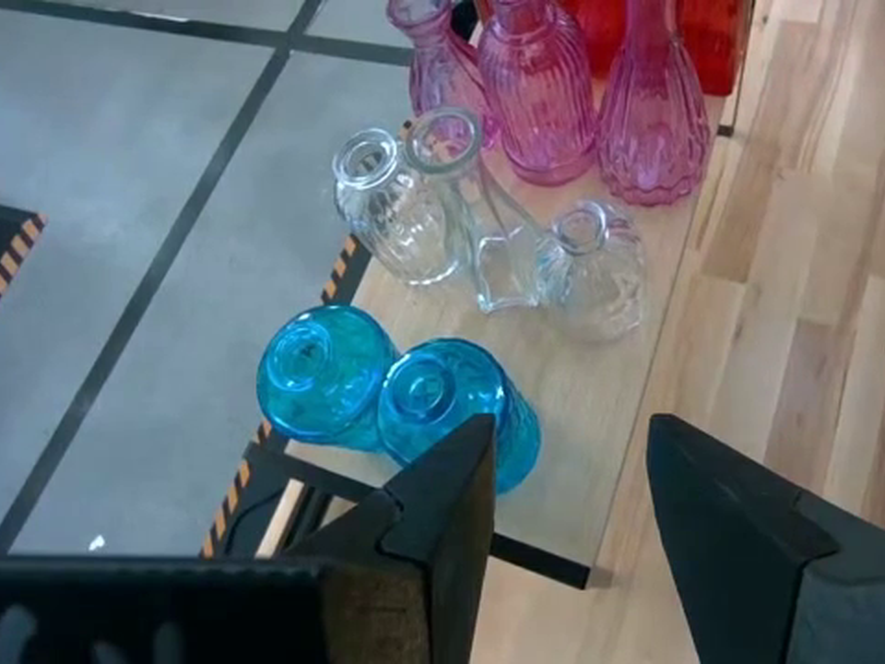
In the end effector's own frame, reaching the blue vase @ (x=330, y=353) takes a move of 4.0 inches to the left, 1.8 inches down and 6.4 inches forward.
